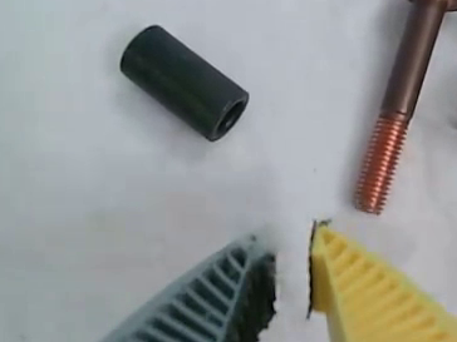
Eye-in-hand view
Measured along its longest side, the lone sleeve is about 3.9 cm.
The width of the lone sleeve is 1.8 cm.
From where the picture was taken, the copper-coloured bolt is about 17.0 cm away.
